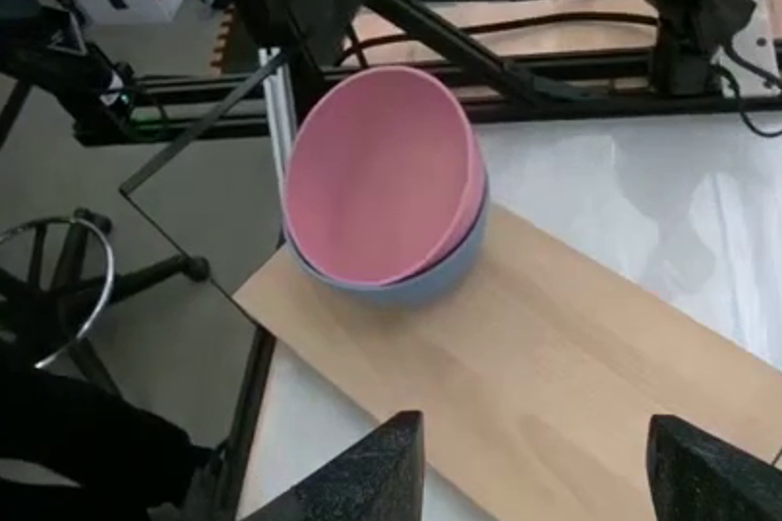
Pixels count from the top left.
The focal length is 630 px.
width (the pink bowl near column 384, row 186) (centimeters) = 14.6
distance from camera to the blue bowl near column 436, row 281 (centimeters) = 42.8
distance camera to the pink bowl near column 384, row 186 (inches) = 17.8
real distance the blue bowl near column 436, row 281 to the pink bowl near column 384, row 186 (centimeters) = 8.5
